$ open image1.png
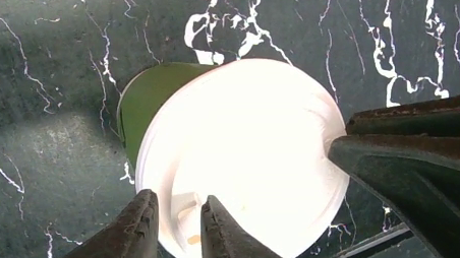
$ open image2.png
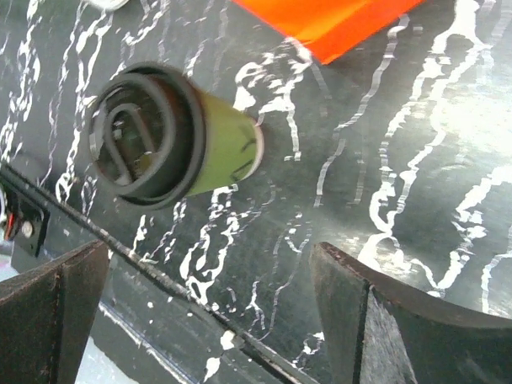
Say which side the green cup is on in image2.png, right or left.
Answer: Left
